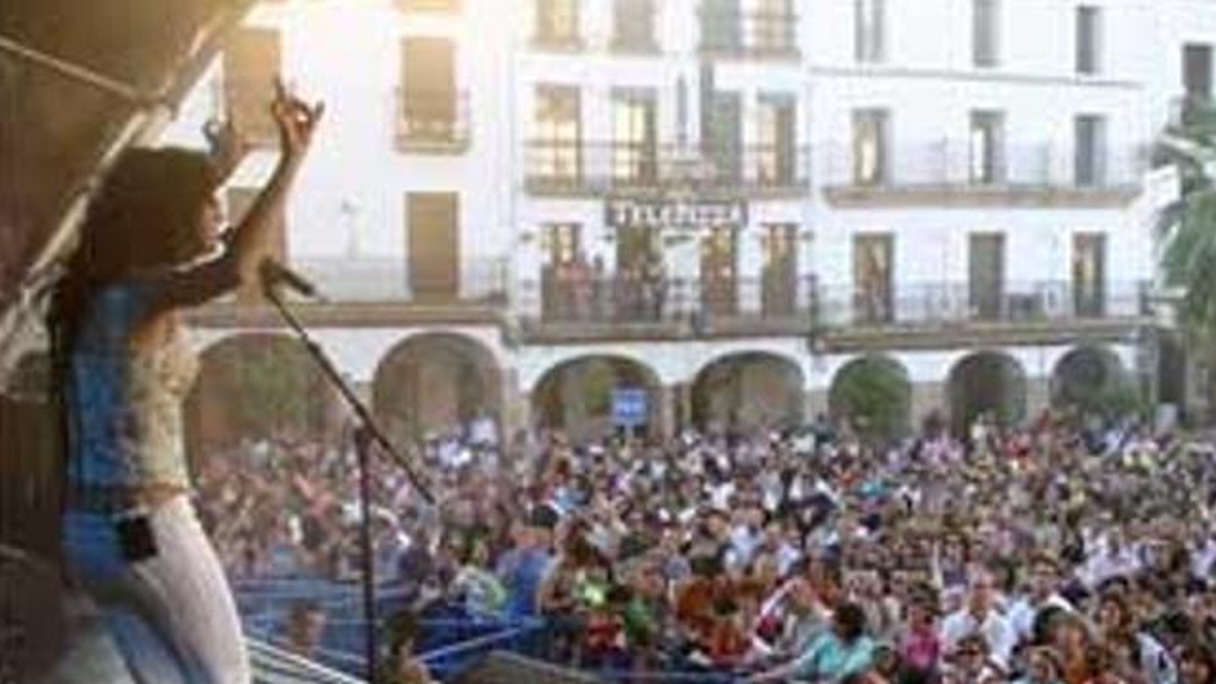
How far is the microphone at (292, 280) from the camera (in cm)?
456.8
